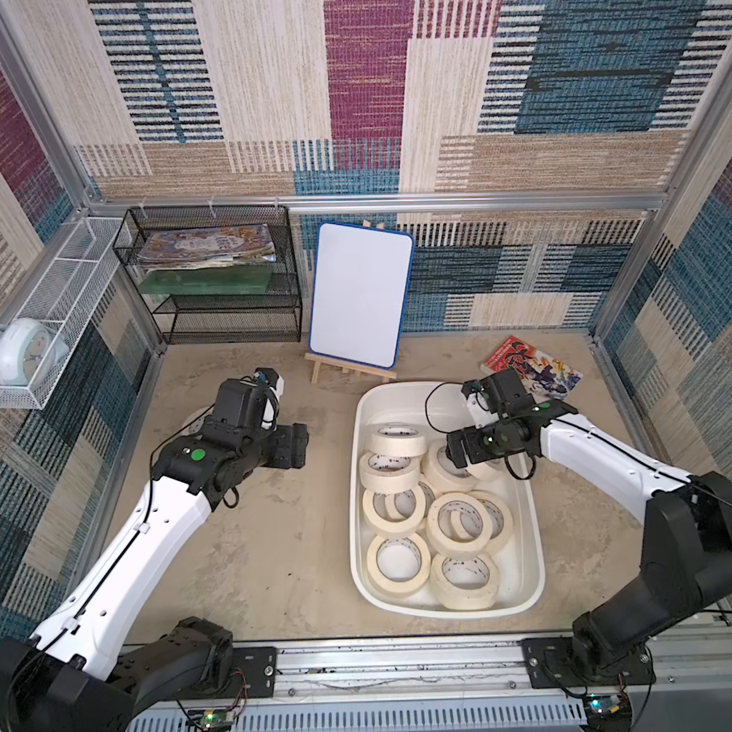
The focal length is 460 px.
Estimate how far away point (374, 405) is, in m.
1.009
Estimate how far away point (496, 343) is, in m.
1.220
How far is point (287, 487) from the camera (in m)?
0.964
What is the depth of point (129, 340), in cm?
115.1
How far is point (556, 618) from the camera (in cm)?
80.9
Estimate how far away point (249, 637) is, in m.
0.791
